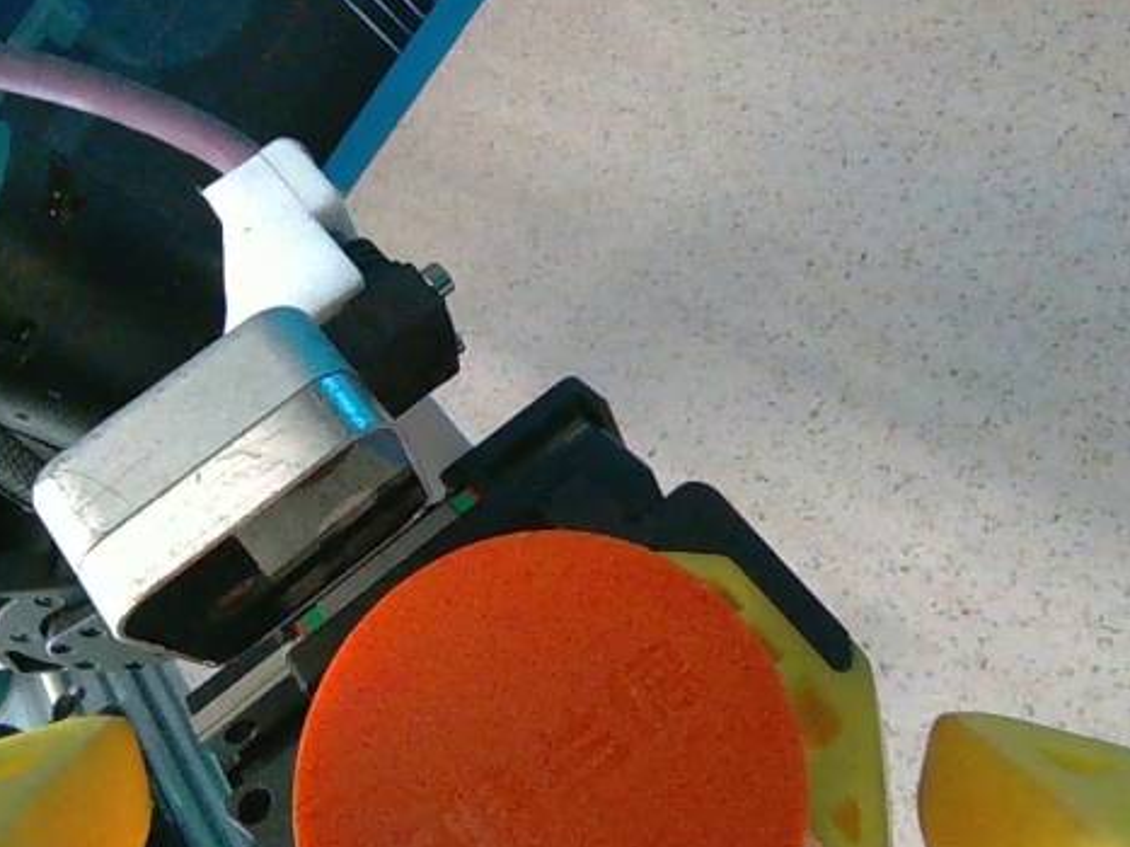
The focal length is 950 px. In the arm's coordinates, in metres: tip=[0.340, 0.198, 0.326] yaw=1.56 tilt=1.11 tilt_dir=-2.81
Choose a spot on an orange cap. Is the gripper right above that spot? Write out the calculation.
Orange cap: pixel (552, 787)
Going straight down, the gripper lands at: (530, 763)
Offset right in the picture ≈ 0.004 m
Offset up in the picture ≈ -0.003 m
Picture right, in the arm's axes = (cos(yaw), sin(yaw)) = (cos(1.56), sin(1.56)) = (0.011, 1.000)
Picture up, in the arm's axes = (-sin(yaw), cos(yaw)) = (-1.000, 0.011)
Move = offset right × picture right + offset up × picture up = 0.004 × (0.011, 1.000) + (-0.003) × (-1.000, 0.011) = (0.003, 0.004) m
Goal = tip + move = (0.340, 0.198) + (0.003, 0.004) = (0.343, 0.202) m
Distance to move = √(0.003² + 0.004²) = 0.005 m
Lined up (within 0.02 m)? 0.005 < 0.02, so yes
